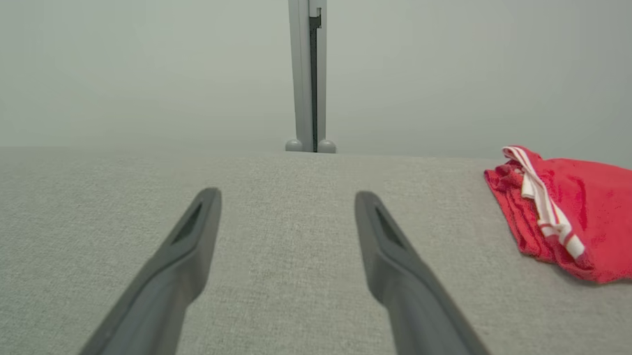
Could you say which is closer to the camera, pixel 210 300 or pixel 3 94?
pixel 210 300

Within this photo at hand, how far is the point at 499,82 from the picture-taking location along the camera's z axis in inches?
24.80

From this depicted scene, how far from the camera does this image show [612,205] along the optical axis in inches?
11.62

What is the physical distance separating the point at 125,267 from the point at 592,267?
0.339 meters

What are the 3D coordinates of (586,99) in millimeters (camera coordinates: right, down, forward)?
(473, -137, 623)

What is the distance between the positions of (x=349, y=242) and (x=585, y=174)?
0.238 meters

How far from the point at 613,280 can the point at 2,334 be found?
0.432 meters

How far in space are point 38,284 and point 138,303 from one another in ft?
0.855

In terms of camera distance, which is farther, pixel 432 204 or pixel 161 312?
pixel 432 204

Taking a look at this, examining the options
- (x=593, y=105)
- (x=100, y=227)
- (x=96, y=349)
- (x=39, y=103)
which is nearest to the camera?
(x=96, y=349)

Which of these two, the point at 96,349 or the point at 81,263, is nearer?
the point at 96,349

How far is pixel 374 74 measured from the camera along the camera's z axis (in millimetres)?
654

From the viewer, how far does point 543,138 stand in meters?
0.670

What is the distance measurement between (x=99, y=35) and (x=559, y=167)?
81.9 cm

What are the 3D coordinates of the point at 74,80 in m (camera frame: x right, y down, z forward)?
(-0.553, -0.223, 0.743)

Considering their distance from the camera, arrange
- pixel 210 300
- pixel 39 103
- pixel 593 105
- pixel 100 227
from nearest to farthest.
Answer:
1. pixel 210 300
2. pixel 100 227
3. pixel 593 105
4. pixel 39 103

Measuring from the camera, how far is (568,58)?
59.5cm

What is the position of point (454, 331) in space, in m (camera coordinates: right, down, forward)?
(0.026, 0.029, 0.065)

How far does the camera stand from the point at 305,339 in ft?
0.692

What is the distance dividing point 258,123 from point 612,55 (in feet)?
2.087

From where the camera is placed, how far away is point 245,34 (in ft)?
2.105

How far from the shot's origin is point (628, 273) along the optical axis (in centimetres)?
24.6

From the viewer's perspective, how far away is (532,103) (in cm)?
64.1
